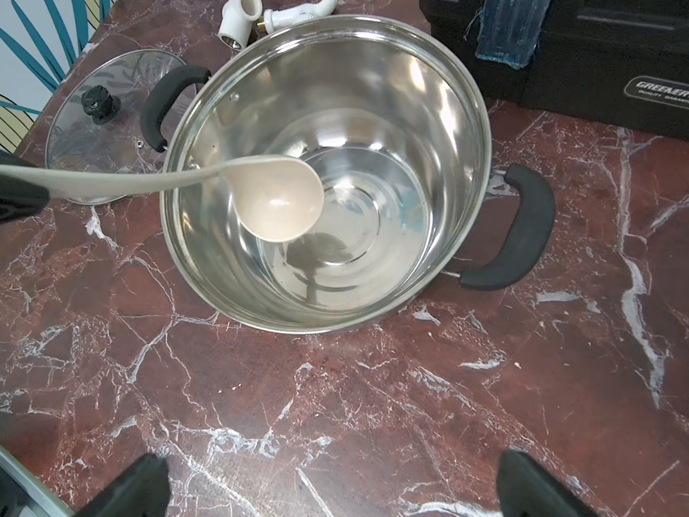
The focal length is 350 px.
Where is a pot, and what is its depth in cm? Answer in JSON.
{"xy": [349, 94], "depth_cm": 34.2}
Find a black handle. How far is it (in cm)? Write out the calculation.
Pixel: (512, 264)
Edge pixels: (489, 290), (540, 175)
Size in pixels = √((540 - 489)² + (290 - 175)²) = 126 px
Real size ≈ 7.6 cm
Distance from the camera = focal length × real size / size in pixels = 350 × 7.6 / 126 = 21.1 cm
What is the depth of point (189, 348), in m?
0.38
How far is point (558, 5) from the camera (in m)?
0.26
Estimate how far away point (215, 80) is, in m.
0.32
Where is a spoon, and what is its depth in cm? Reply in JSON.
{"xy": [276, 185], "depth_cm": 31.7}
